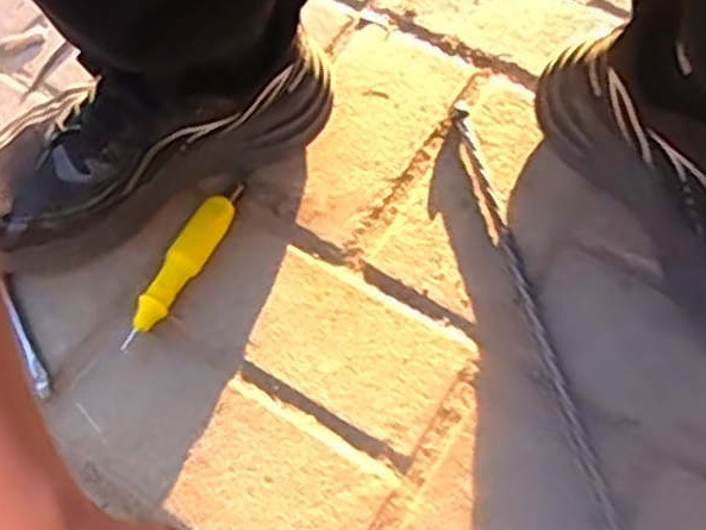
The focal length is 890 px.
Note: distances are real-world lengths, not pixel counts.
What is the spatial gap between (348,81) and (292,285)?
0.166 metres

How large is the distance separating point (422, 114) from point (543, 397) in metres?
0.213

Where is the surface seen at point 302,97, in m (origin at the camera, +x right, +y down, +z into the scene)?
(-0.035, -0.110, 0.587)

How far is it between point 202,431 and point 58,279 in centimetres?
13.0

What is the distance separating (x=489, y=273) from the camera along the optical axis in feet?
1.914

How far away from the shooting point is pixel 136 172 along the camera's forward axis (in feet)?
1.705

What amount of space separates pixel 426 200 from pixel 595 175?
0.108 metres

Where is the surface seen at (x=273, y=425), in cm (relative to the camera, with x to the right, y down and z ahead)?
(-4.7, 9.2, 51.2)

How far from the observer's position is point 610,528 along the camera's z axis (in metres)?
0.509

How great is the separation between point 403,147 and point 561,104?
0.341 feet

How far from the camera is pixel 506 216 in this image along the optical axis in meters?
0.601

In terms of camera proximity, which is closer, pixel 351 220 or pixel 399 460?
pixel 399 460

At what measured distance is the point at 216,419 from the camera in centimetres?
50.8

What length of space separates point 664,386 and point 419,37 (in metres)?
0.292

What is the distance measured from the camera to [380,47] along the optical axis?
2.167 feet

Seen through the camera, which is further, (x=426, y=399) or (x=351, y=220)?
(x=351, y=220)

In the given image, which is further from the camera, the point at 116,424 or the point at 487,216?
the point at 487,216

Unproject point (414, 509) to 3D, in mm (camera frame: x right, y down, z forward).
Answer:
(31, 133, 500)

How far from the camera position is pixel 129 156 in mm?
513

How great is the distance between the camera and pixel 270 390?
523 millimetres

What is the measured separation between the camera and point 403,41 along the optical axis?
2.183ft
